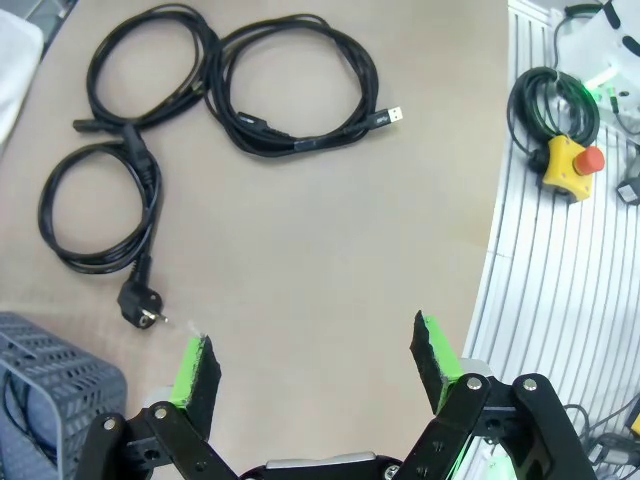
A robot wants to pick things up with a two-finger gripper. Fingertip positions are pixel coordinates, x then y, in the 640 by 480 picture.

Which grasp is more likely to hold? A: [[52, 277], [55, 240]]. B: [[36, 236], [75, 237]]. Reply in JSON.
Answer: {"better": "B", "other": "finger_hits_object"}

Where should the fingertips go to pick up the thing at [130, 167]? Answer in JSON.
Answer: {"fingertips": [[85, 284], [92, 243]]}

